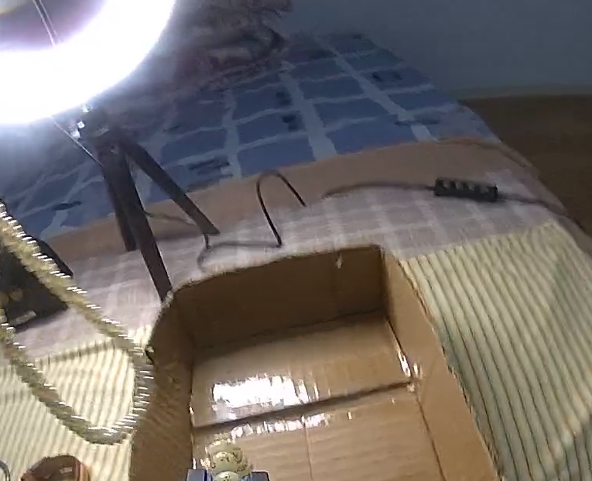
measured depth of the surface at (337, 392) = 12 in
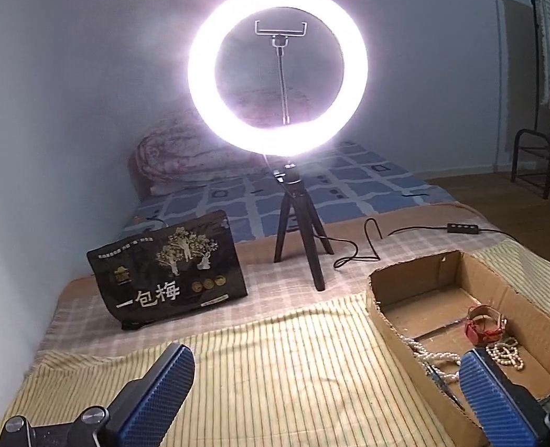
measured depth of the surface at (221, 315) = 19 in
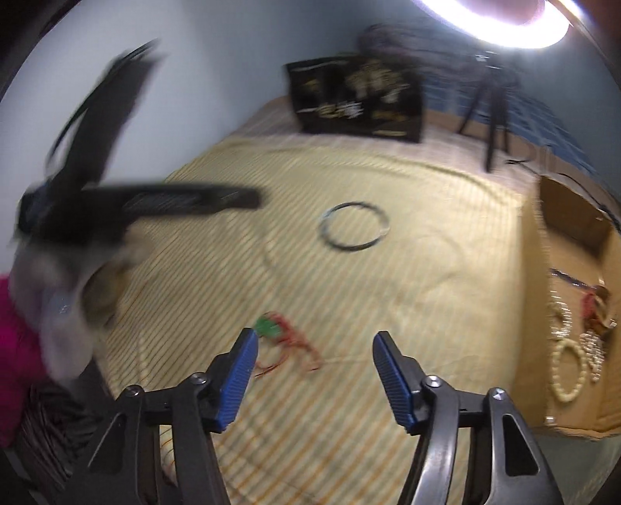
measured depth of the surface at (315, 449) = 6 in
